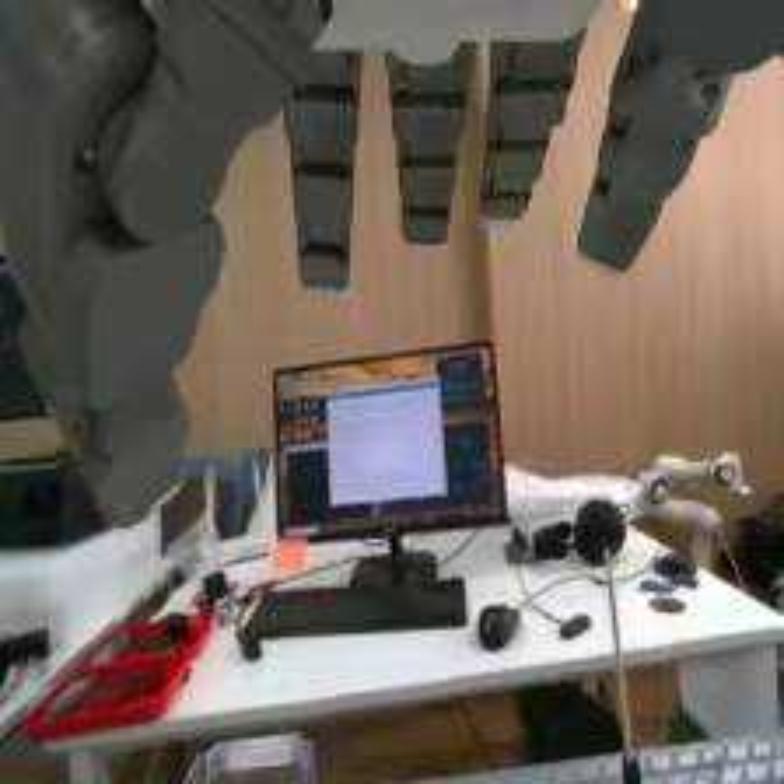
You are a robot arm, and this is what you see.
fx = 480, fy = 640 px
Prompt: How far does the monitor extend at its longest? Answer in meters.
Response: At full length, the monitor measures close to 0.512 m.

